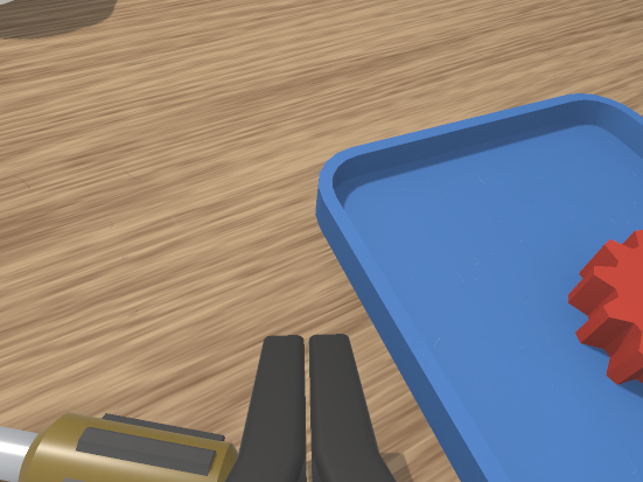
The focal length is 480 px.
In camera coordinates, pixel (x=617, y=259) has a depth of 5.3 in.
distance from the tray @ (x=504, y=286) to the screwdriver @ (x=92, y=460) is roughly 4.4 in
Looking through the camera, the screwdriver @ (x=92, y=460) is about 3.6 in away.
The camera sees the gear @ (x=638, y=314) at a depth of 4.9 in.
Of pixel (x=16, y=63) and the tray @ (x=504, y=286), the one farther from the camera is pixel (x=16, y=63).
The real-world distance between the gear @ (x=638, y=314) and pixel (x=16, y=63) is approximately 9.3 in.
